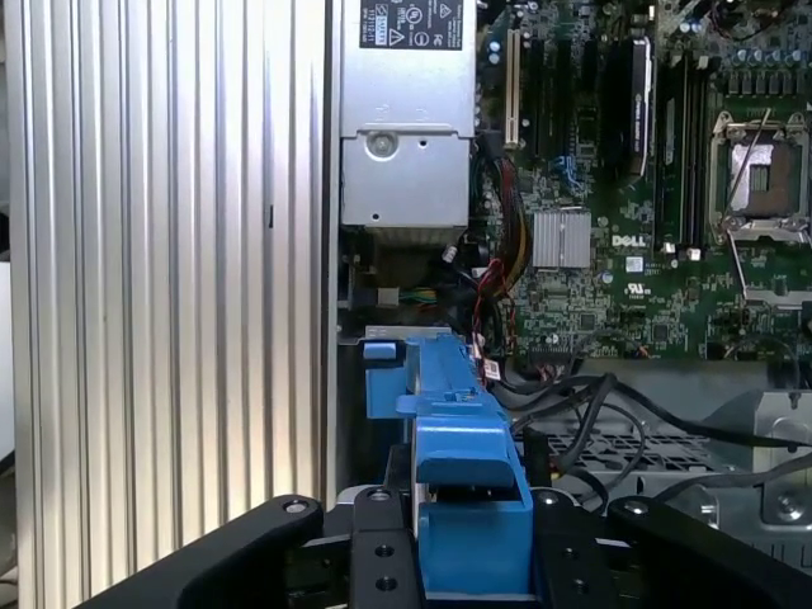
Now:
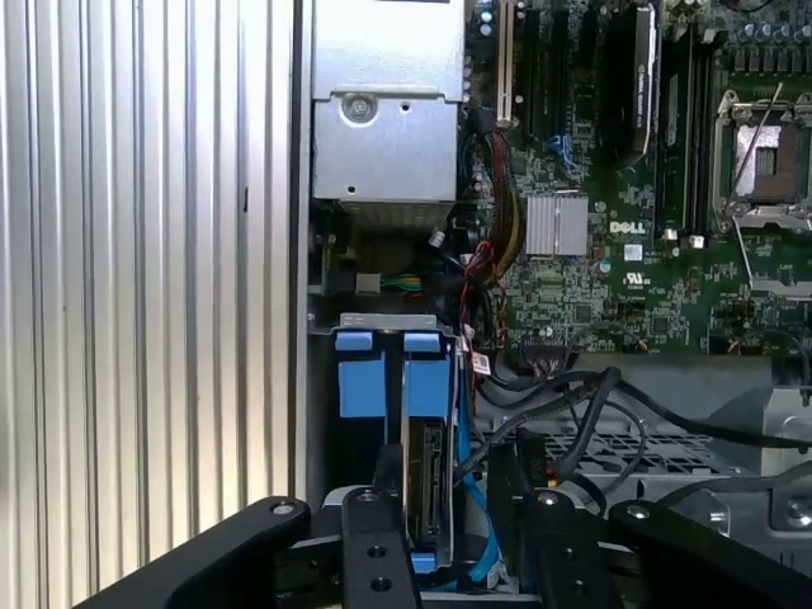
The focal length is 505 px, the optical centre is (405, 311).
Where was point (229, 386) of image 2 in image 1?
[256, 390]
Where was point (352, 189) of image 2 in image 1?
[376, 216]
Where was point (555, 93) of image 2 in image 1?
[559, 116]
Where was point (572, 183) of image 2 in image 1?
[576, 200]
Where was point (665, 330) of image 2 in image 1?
[665, 337]
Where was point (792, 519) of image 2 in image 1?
[782, 514]
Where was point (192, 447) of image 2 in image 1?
[222, 447]
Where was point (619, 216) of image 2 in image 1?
[621, 230]
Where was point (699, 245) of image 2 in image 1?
[696, 257]
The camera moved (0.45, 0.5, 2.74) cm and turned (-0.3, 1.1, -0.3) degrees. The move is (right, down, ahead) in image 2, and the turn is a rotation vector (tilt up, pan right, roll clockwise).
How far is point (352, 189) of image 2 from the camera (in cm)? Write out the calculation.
Match in image 1: (376, 216)
Lens distortion: small
Without the rotation = (376, 216) rotated by (0.3, -1.1, 0.3) degrees = (367, 213)
Parallax in y = 213 − 189 = 24 px
Pixels from centre = 213 − 311 = -98 px
Depth = (focal length × move down − pixels from centre × move ahead) / parallax = (505 × 0.5 − (-98) × 2.74) / 24 = (252.5 − (-268.52)) / 24 = 521.02 / 24 = 21.7 cm
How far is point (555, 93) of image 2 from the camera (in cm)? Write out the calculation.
Match in image 1: (559, 116)
Lens distortion: small
Without the rotation = (559, 116) rotated by (0.3, -1.1, 0.3) degrees = (550, 115)
Parallax in y = 115 − 93 = 22 px
Pixels from centre = 115 − 311 = -196 px
Depth = (focal length × move down − pixels from centre × move ahead) / parallax = (505 × 0.5 − (-196) × 2.74) / 22 = (252.5 − (-537.04)) / 22 = 789.54 / 22 = 35.9 cm
